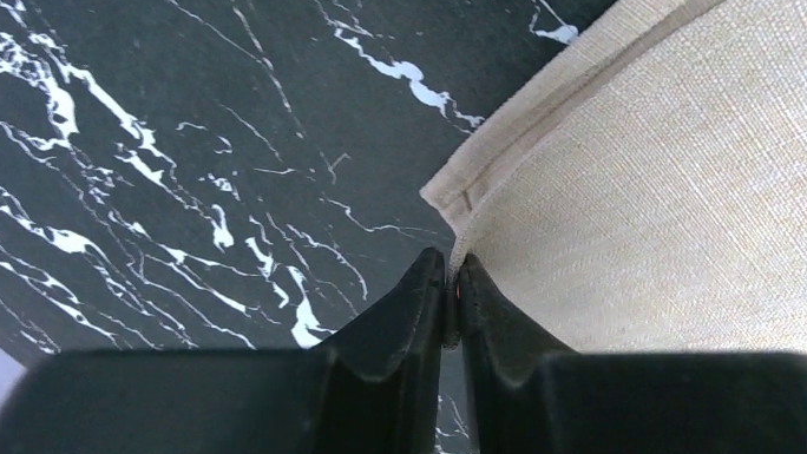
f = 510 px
Is the gripper lined up with the cloth at (x=704, y=193) to within 50 mm?
Answer:
No
